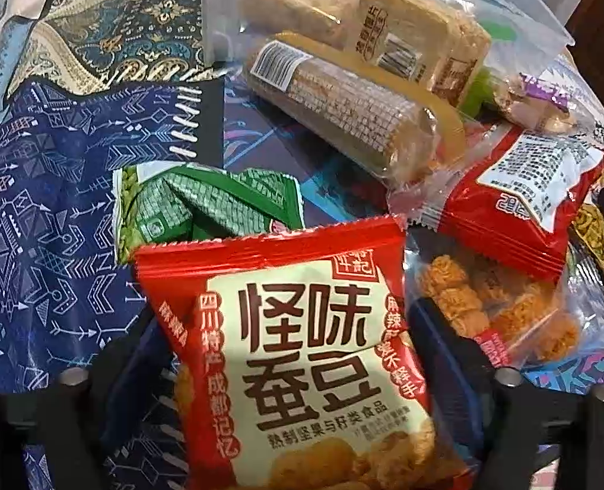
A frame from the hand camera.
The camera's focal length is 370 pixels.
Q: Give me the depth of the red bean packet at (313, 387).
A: about 8.1cm
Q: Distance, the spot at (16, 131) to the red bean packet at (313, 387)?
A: about 18.5cm
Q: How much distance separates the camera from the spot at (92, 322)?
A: about 11.9cm
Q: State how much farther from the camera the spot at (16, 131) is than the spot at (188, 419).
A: about 6.1cm
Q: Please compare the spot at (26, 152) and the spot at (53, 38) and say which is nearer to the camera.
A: the spot at (26, 152)
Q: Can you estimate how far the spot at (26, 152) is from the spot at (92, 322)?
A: about 9.3cm
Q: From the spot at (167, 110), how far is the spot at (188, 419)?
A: about 14.8cm
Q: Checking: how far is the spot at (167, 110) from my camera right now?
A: about 16.8cm
